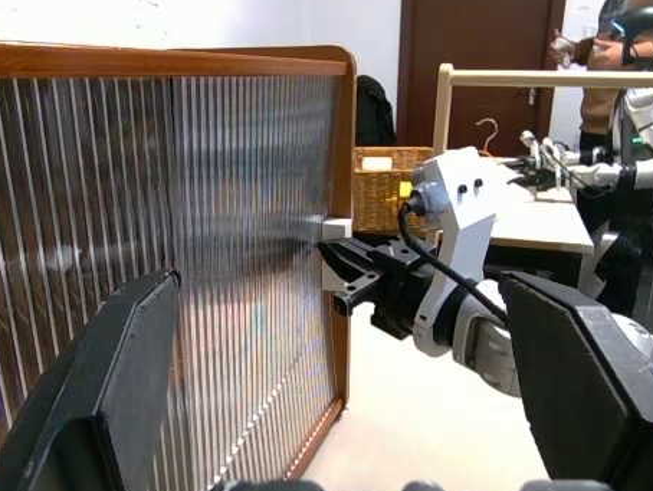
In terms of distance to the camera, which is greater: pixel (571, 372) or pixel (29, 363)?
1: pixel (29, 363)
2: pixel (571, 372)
1
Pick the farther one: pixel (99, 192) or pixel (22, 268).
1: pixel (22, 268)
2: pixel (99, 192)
2
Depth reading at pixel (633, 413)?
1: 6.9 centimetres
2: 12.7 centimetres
1
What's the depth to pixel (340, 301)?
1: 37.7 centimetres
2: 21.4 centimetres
1
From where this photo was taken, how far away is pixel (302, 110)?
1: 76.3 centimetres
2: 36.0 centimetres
2
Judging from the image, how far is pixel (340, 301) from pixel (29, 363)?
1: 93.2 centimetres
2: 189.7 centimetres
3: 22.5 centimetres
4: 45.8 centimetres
3
